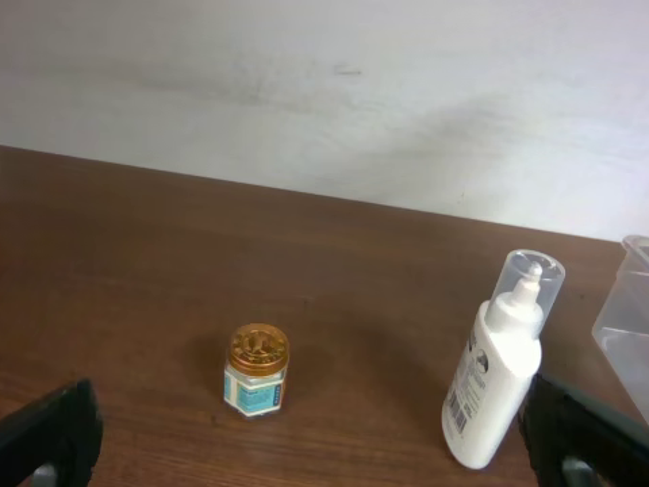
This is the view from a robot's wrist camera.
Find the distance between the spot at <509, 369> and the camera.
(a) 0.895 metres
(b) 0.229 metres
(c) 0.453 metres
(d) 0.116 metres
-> (b) 0.229 metres
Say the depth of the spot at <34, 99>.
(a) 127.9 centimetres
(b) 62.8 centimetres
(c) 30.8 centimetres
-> (b) 62.8 centimetres
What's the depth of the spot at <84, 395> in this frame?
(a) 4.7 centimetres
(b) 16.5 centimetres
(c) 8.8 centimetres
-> (c) 8.8 centimetres
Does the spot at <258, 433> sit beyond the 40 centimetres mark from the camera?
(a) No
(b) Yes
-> (a) No
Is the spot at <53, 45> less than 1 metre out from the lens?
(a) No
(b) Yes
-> (b) Yes
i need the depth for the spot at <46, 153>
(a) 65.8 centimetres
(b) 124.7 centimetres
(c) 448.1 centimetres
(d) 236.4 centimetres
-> (a) 65.8 centimetres
